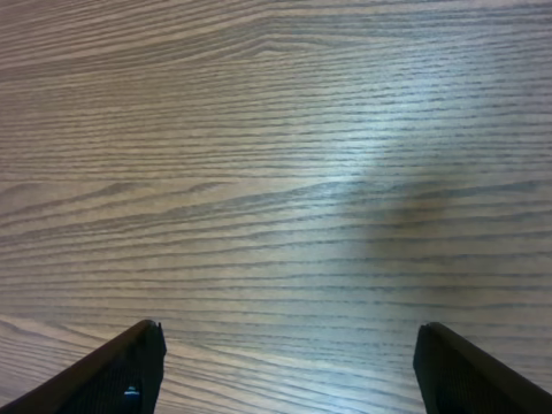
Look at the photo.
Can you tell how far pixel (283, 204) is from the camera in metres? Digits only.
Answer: 0.241
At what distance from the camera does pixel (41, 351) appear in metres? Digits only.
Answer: 0.335
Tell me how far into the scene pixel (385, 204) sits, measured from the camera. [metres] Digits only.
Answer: 0.220
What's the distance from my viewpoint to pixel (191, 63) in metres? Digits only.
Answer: 0.250
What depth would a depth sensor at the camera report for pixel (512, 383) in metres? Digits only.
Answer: 0.060
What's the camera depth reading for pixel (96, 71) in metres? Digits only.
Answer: 0.276
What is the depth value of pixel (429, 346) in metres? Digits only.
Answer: 0.085
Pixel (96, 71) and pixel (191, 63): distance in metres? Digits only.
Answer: 0.080
